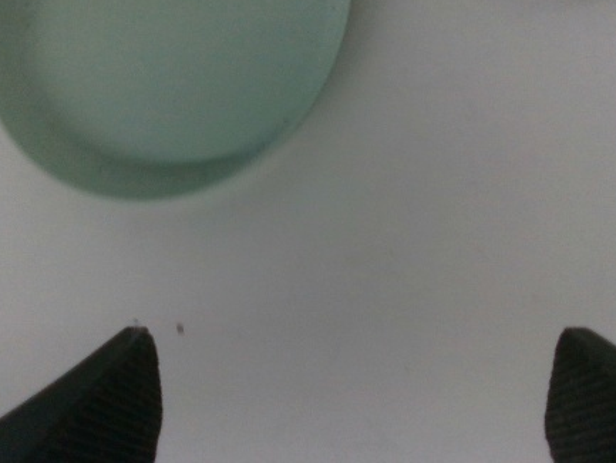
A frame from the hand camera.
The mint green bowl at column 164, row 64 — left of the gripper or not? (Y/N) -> Y
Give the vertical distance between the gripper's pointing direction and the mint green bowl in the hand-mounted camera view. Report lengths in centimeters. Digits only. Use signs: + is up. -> 2.6
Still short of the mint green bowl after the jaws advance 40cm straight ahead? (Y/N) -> N
